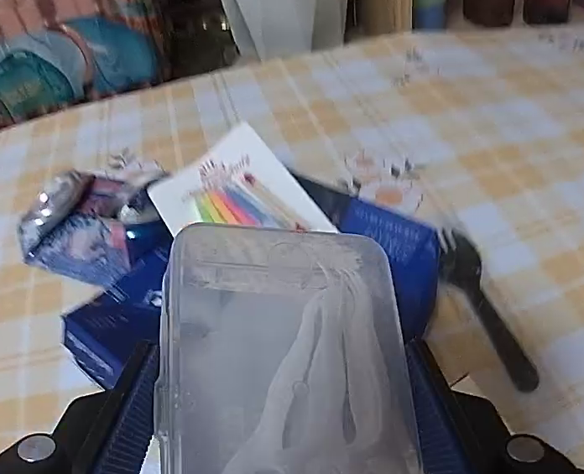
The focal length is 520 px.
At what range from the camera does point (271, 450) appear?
88mm

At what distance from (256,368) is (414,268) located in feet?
0.494

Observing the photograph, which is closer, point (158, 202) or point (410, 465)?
point (410, 465)

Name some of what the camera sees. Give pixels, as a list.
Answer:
- clear rectangular plastic box (287, 397)

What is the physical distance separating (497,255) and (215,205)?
0.158m

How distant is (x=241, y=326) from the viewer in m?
0.103

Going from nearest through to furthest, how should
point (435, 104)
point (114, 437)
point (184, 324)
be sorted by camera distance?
point (114, 437) → point (184, 324) → point (435, 104)

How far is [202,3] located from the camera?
0.640 meters

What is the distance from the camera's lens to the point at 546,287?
25.7cm

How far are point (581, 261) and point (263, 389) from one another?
0.802 ft

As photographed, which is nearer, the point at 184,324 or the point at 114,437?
the point at 114,437

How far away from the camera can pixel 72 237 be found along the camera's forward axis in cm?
30.0

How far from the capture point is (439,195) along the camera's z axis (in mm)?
316

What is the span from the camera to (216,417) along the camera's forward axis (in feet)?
0.298

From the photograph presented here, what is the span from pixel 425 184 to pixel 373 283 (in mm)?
216

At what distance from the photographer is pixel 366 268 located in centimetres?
12.6

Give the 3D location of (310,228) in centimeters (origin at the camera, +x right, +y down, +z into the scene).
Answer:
(0.9, -0.4, 25.5)

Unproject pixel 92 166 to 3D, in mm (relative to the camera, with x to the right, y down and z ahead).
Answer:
(-152, -53, 372)
